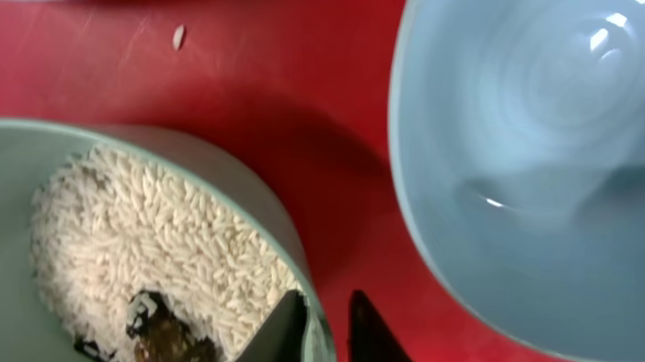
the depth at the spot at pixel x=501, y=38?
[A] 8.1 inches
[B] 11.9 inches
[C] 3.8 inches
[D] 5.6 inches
[C]
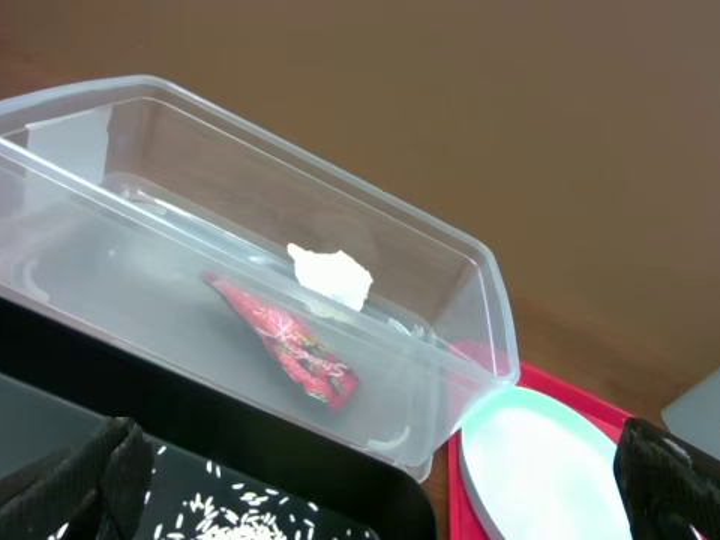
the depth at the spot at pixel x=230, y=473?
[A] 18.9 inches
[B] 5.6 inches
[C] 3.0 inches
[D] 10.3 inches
[D]
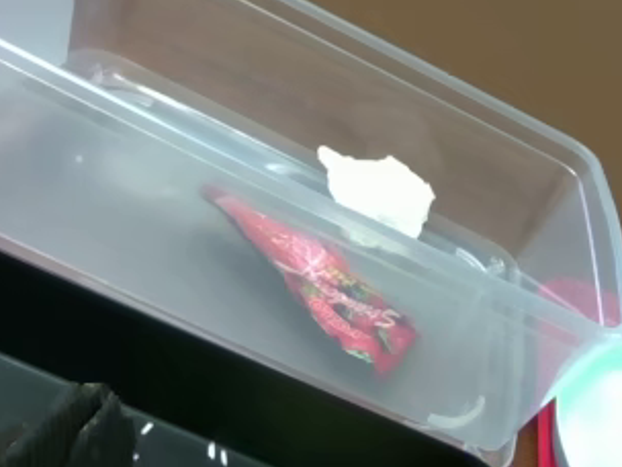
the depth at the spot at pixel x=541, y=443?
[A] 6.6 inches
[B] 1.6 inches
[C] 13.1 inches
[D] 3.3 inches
[C]
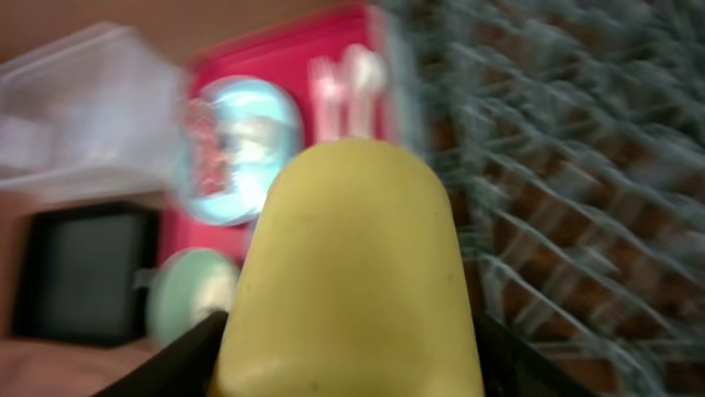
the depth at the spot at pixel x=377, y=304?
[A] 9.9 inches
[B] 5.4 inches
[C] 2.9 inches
[C]
